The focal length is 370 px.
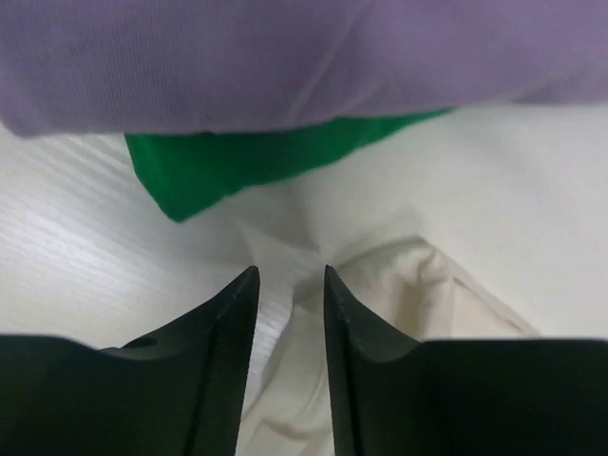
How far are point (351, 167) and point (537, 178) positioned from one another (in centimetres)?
9.5

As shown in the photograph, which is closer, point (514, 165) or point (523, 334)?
point (514, 165)

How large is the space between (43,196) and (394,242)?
14.1 cm

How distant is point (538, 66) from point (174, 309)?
0.494ft

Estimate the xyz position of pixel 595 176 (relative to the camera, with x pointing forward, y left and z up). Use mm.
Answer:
(184, -145, 28)

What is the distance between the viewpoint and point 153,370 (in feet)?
0.146

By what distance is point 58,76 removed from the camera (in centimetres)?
7.0

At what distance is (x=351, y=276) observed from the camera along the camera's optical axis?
16.8cm

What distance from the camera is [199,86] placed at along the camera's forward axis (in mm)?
79

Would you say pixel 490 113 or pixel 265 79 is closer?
pixel 265 79

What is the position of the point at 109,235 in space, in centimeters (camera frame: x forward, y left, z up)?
(14.1, 7.4, -0.1)

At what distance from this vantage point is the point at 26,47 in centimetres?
6.6

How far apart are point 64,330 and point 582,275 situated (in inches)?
10.09

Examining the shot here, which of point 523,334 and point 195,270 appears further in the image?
point 523,334

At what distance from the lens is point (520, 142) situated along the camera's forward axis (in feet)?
0.552

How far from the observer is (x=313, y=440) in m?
0.184

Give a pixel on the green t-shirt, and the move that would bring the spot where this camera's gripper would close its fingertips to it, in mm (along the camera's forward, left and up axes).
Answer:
(238, 161), offset (-31, 15, 39)

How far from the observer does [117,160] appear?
133mm
